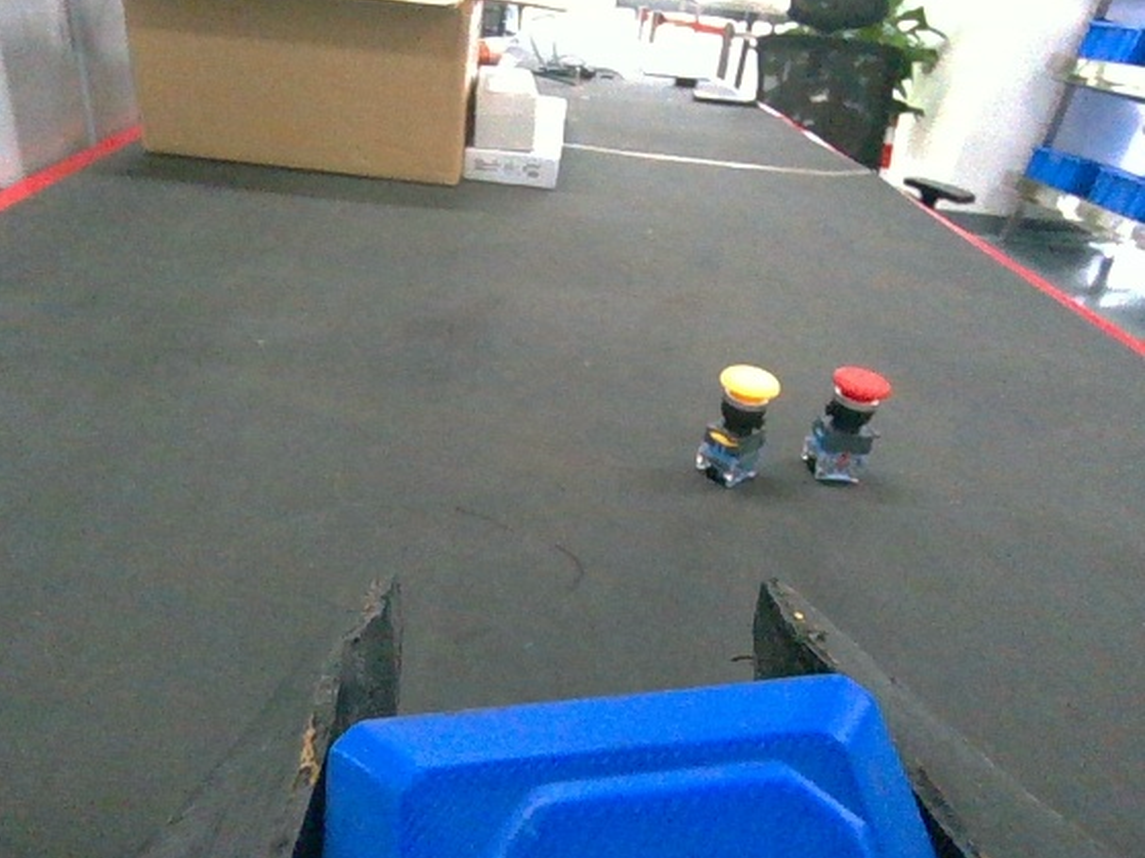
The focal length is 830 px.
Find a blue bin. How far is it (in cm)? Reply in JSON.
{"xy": [760, 793], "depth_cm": 6.0}
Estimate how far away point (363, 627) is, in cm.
12.8
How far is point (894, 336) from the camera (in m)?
0.875
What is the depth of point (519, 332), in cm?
78.5
